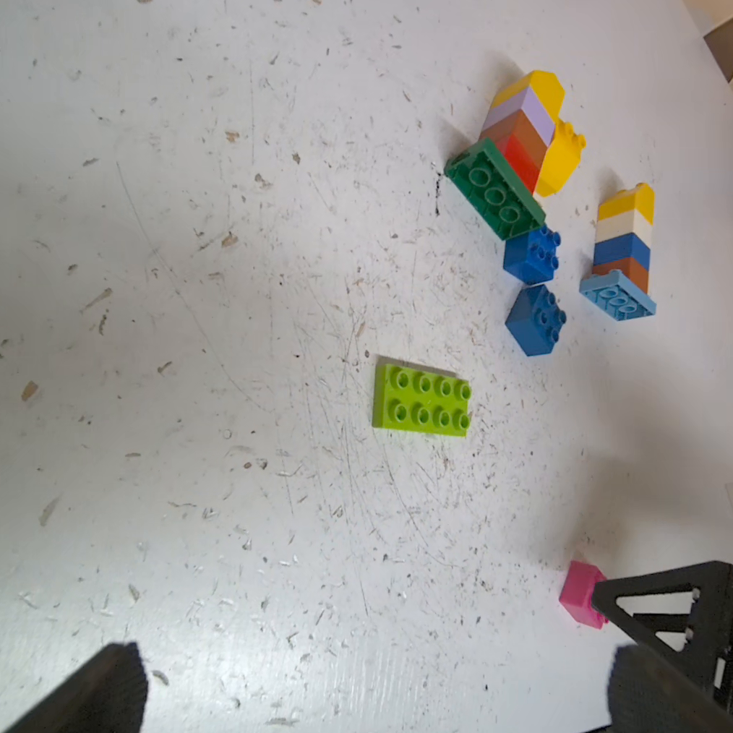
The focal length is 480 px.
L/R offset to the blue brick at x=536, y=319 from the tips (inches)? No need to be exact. right 4 in
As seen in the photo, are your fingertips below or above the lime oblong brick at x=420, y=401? below
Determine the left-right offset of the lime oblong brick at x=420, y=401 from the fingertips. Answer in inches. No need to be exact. right 1 in
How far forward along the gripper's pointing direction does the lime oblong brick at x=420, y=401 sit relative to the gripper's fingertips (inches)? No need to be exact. roughly 7 in
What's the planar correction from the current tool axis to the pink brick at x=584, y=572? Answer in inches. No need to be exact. right 6 in / down 7 in
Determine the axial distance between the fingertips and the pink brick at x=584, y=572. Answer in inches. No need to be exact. roughly 8 in
